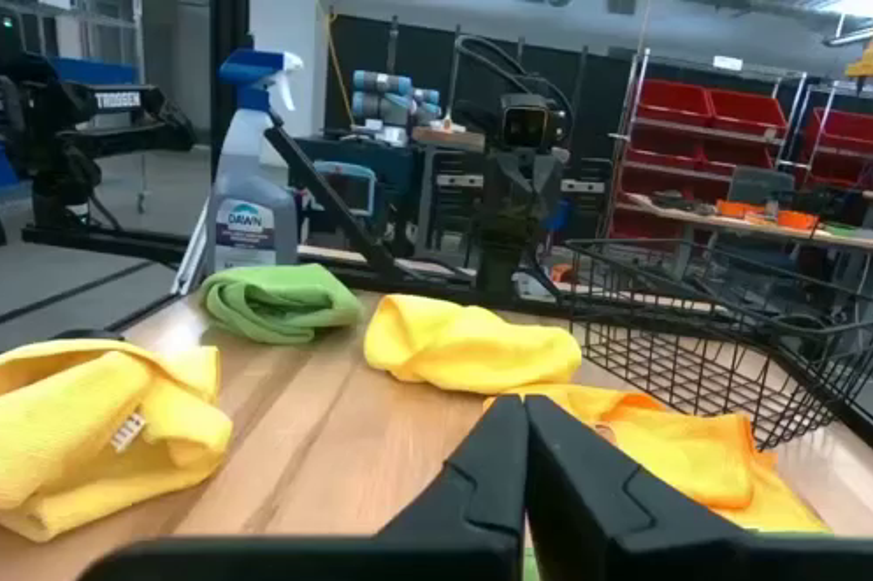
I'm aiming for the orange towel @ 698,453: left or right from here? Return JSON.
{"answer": "right"}
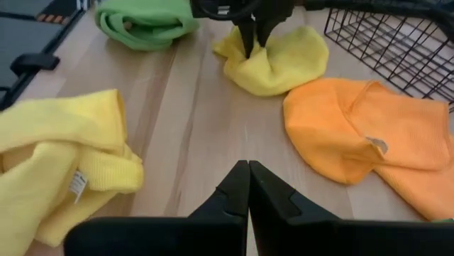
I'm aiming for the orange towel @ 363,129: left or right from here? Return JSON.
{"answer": "right"}
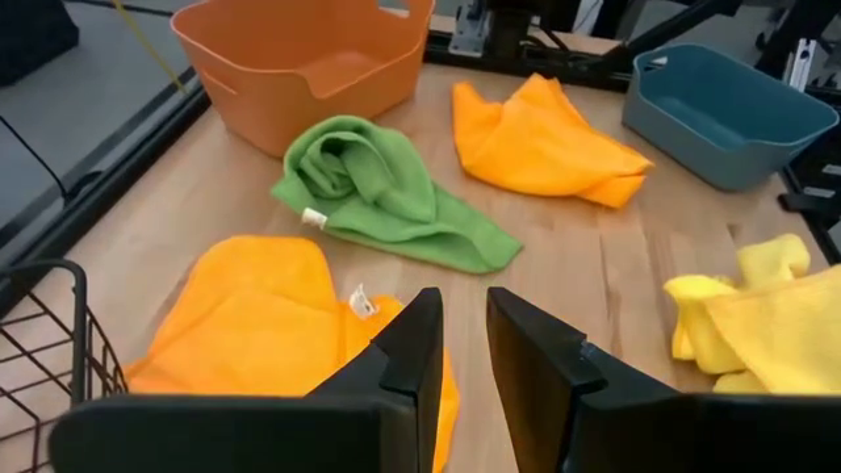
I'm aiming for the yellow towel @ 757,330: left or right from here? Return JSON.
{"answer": "right"}
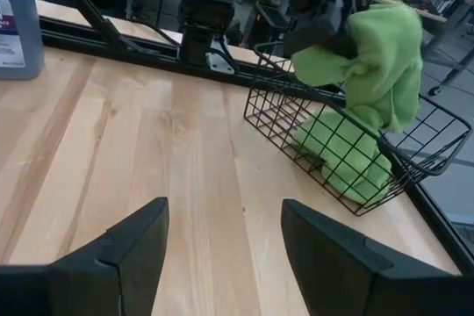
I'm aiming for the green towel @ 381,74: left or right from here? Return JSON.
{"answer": "right"}
